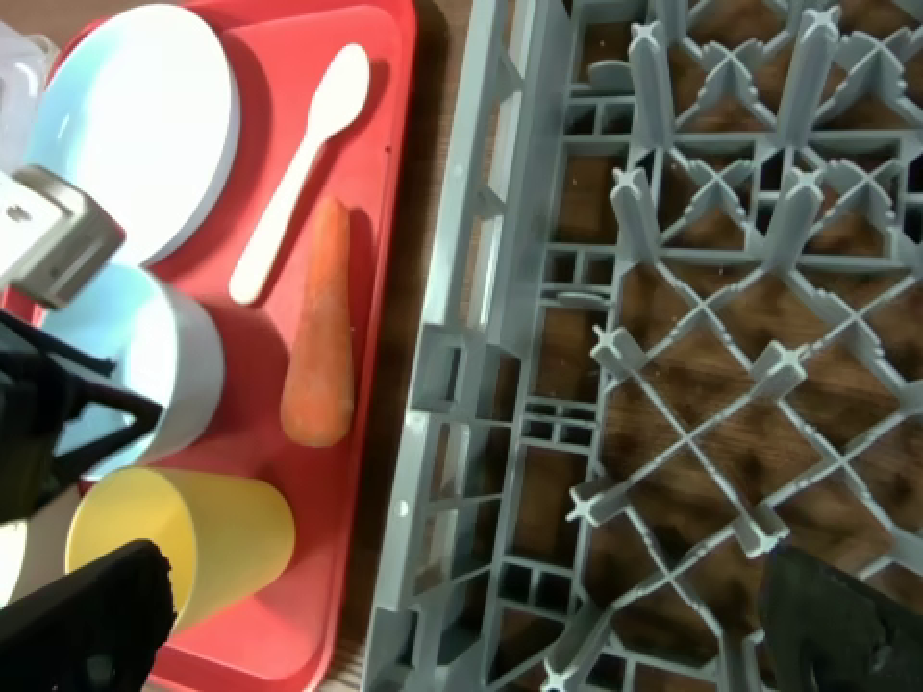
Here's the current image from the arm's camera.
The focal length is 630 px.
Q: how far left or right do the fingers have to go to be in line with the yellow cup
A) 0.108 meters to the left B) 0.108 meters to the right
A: A
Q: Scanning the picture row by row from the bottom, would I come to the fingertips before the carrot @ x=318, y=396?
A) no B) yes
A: B
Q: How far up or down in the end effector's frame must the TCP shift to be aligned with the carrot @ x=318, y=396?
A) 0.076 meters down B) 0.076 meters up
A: A
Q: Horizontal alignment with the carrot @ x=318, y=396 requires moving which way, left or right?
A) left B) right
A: A
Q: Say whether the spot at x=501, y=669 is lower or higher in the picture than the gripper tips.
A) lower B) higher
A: A
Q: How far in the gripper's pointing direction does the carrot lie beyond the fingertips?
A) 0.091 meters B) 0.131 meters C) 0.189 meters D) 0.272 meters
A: C
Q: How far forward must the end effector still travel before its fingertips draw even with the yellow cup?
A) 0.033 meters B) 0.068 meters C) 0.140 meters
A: C
